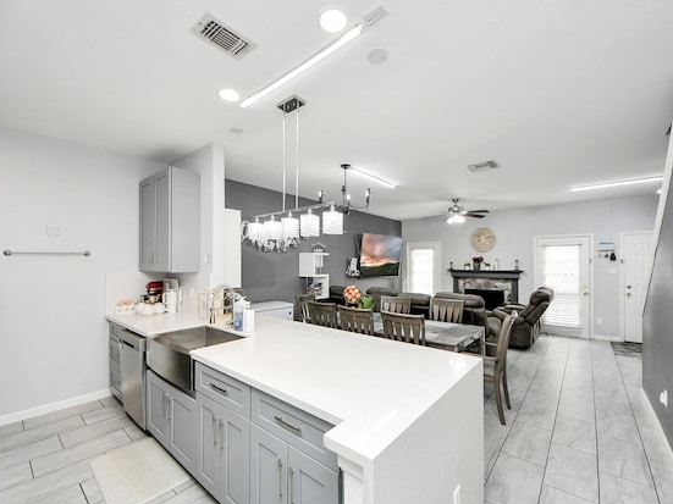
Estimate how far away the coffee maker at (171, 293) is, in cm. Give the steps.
Opposite edges: (171, 278), (171, 313)
Real size ≈ 39.8 cm
Apparent size = 313 - 278 = 35 px
Focal length ≈ 300 px
Distance = focal length * real size / apparent size = 300 * 39.8 / 35 = 341.1 cm
